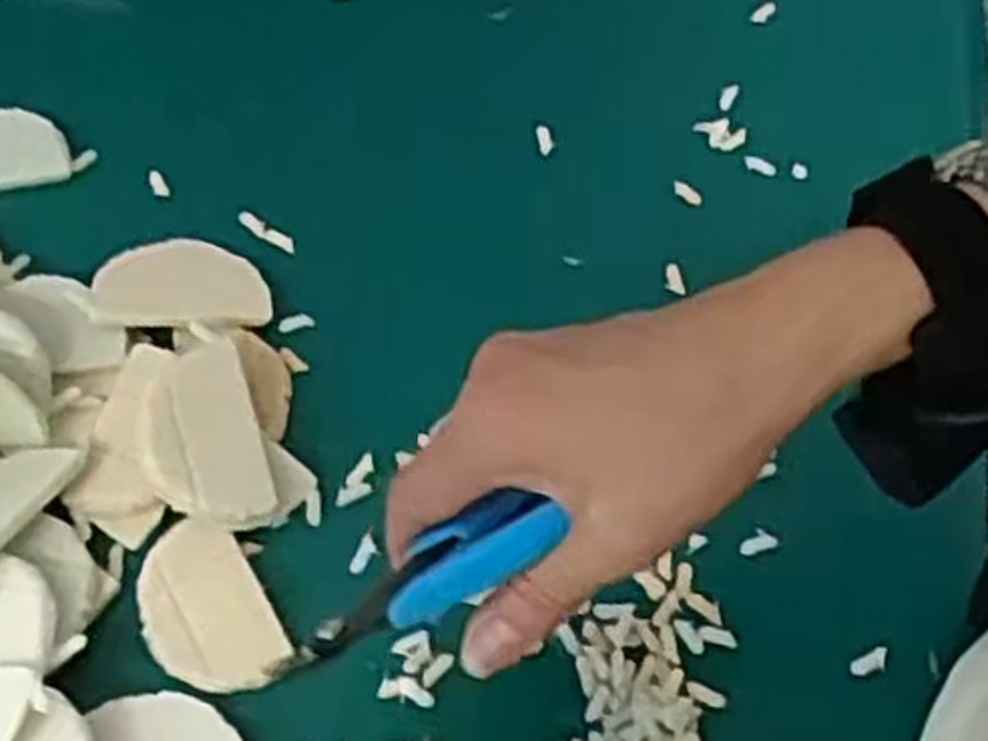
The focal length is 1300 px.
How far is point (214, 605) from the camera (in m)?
0.459
